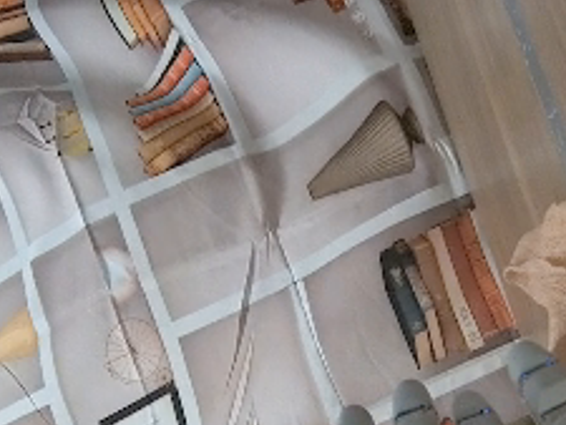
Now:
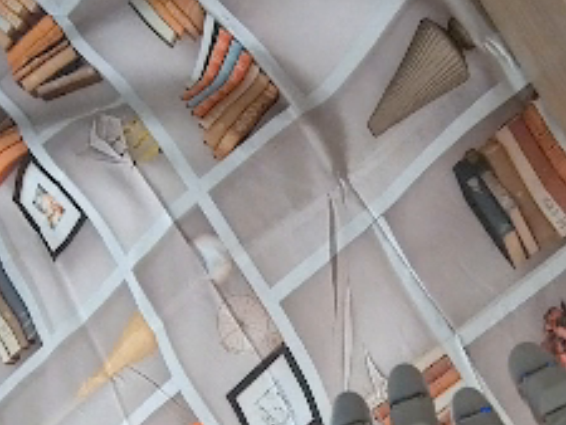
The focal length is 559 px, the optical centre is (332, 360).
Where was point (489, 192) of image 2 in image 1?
[409, 286]
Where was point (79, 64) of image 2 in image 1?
[30, 36]
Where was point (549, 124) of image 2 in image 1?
[480, 236]
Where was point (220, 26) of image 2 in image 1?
[184, 44]
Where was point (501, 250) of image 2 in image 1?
[410, 347]
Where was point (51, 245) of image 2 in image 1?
out of view
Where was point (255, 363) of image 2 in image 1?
[138, 395]
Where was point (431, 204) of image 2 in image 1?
[351, 283]
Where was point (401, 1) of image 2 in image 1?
[364, 76]
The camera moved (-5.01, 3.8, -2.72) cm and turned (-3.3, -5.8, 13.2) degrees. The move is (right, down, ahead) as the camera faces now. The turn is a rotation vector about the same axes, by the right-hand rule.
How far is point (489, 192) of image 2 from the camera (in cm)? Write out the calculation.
Match in image 1: (409, 286)
Lens distortion: small, but non-square pixels can throw off triangulation
Estimated depth ≈ 58.9 cm
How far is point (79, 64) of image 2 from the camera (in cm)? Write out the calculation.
Match in image 1: (30, 36)
Lens distortion: small, but non-square pixels can throw off triangulation
Estimated depth ≈ 76.5 cm
